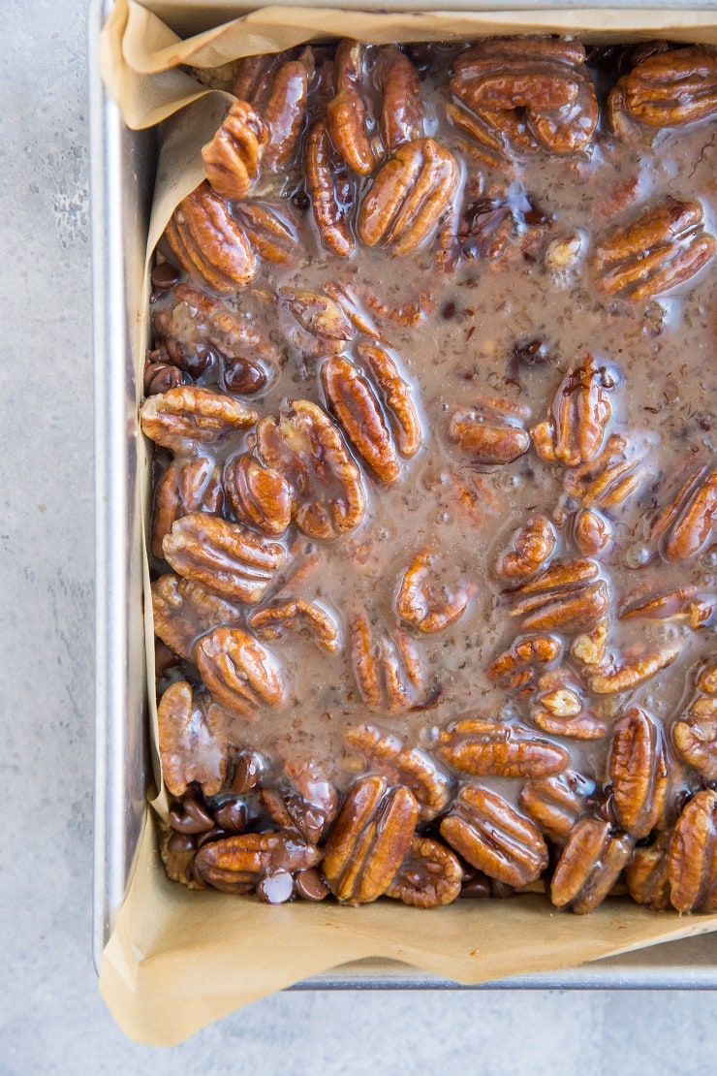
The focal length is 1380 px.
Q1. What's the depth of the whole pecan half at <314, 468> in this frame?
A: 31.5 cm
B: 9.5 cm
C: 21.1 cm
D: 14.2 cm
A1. A

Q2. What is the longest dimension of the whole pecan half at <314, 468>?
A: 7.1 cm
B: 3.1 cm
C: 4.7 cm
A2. B

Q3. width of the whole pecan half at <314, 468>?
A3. 1.5 cm

